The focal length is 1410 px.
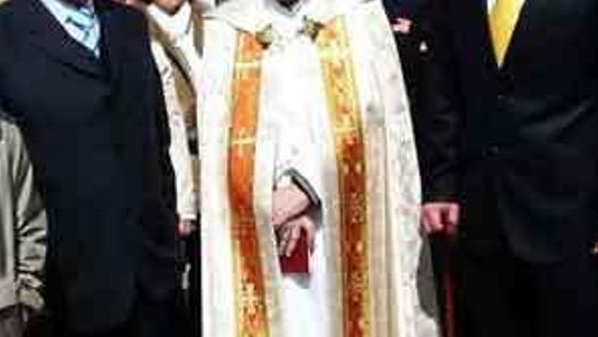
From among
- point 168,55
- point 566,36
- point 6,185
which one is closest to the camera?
point 6,185

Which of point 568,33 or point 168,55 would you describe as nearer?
point 568,33

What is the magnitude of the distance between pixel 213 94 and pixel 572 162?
118 centimetres

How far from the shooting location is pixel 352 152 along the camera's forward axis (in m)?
4.52

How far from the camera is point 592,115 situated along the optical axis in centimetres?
419

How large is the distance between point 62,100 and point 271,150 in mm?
758

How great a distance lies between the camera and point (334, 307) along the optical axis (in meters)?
4.59

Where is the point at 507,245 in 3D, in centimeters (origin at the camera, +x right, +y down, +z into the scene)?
(63, 23, 427)

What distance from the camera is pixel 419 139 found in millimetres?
4809

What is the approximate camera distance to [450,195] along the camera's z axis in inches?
175

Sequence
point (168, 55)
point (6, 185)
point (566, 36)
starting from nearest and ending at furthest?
1. point (6, 185)
2. point (566, 36)
3. point (168, 55)

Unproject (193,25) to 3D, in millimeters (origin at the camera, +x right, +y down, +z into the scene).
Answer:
(-454, -615, 6076)

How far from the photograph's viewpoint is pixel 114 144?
419 cm

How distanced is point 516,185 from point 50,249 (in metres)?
1.39

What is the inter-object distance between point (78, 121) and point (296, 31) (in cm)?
81

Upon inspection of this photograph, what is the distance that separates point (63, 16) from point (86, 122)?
33 cm

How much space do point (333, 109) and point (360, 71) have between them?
0.15 metres

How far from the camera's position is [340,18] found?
4.52 metres

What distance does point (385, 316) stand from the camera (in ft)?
15.2

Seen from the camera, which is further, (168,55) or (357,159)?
(168,55)

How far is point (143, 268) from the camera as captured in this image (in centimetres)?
432

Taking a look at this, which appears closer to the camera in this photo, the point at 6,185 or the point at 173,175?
the point at 6,185

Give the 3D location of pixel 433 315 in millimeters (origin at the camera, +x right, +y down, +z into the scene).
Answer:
(448, 486, 4696)
